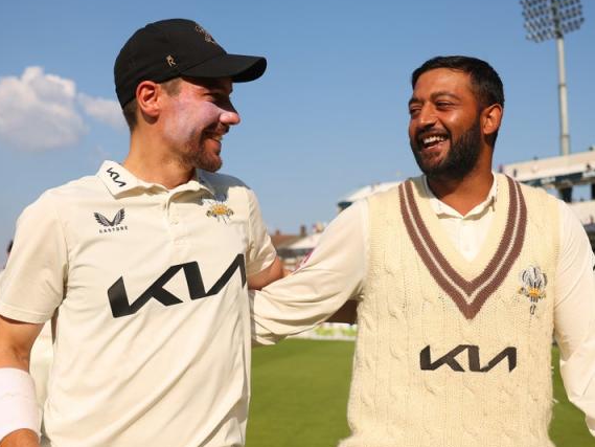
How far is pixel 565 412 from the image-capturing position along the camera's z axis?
12.1 metres

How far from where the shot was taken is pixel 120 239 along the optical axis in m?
2.21

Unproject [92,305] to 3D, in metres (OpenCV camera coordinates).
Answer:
(-0.62, 0.25, 2.15)

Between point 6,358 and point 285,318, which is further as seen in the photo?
point 285,318

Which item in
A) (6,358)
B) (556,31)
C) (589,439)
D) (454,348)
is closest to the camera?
(6,358)

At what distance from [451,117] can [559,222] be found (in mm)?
572

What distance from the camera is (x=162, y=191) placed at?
2351mm

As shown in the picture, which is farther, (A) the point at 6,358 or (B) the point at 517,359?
(B) the point at 517,359

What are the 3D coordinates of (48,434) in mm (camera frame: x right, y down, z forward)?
(-754, 640, 2131)

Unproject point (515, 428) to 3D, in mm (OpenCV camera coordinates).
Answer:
(751, 708, 2435)

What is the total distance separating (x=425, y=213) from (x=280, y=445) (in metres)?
7.16

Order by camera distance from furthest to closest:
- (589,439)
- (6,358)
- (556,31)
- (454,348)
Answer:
(556,31) > (589,439) > (454,348) > (6,358)

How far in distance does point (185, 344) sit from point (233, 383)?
0.74 ft

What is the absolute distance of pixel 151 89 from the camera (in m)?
2.44

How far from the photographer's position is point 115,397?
2.10 meters

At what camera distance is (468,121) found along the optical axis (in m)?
2.73

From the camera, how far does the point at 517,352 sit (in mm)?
2479

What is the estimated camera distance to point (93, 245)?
2.18m

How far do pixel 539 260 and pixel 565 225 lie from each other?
0.21 m

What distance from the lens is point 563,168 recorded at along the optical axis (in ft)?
230

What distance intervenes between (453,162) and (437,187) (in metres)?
0.13

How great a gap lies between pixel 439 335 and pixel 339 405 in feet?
35.5

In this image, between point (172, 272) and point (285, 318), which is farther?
point (285, 318)
